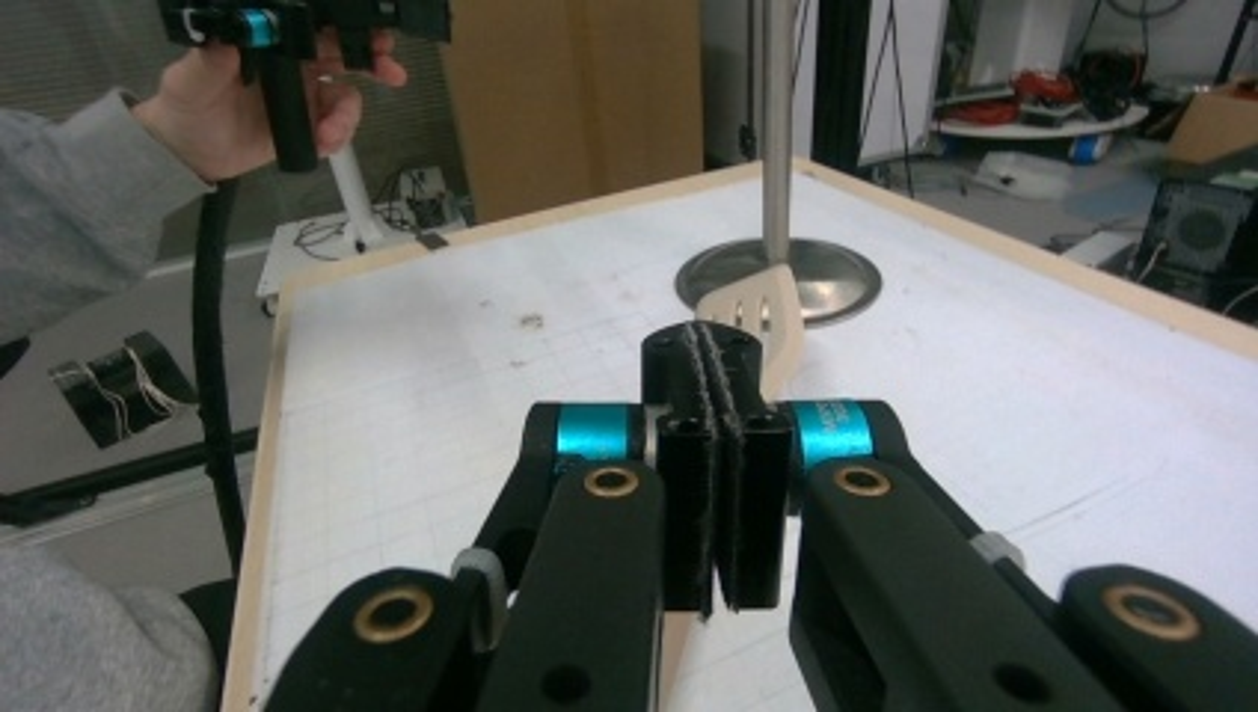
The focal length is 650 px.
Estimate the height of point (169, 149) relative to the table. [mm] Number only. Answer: 154
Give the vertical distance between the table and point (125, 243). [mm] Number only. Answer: 111
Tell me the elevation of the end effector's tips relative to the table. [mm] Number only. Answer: 152
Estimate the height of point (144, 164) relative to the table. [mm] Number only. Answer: 150
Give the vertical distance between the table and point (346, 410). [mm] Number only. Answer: 0
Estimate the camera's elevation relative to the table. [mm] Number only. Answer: 218
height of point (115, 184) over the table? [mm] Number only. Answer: 143
